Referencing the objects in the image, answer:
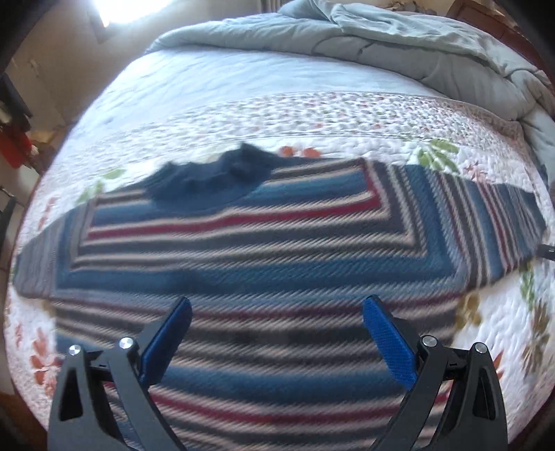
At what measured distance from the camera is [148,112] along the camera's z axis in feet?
1.382

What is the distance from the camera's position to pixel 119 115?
44.0cm

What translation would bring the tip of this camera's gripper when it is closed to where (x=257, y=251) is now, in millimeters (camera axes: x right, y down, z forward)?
(-21, -18, 92)

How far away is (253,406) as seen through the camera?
0.501ft

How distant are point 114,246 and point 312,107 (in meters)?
0.410

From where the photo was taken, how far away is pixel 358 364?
0.163 meters

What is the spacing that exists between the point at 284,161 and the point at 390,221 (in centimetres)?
16.1

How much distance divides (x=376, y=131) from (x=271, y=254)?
0.894ft

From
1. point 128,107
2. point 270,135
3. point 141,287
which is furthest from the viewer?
point 128,107

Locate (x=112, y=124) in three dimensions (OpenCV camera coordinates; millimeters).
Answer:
(-487, -332, 423)

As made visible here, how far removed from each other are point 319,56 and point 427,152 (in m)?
0.473

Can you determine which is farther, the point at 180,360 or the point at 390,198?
the point at 390,198

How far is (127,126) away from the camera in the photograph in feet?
1.322

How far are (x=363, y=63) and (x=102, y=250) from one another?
724 mm

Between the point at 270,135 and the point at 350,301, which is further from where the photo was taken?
the point at 270,135

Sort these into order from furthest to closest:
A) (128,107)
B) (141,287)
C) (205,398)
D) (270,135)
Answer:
(128,107) > (270,135) > (141,287) > (205,398)

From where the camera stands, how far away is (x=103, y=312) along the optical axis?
7.77 inches

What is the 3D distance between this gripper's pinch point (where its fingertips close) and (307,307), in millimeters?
76

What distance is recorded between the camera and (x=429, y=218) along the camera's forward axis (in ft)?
0.724

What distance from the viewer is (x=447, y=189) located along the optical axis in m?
0.235

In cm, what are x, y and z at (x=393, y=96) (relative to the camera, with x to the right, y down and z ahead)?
(26.2, -31.3, 34.8)

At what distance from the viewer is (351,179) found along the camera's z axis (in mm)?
259

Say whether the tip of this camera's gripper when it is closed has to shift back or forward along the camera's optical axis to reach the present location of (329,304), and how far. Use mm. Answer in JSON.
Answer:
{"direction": "forward", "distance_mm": 61}

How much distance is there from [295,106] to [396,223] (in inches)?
11.15

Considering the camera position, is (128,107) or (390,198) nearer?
(390,198)

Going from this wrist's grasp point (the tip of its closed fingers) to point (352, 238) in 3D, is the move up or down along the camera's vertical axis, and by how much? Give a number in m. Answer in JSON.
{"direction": "up", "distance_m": 0.032}

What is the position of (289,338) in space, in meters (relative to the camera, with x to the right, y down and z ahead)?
(0.011, 0.095, 0.181)
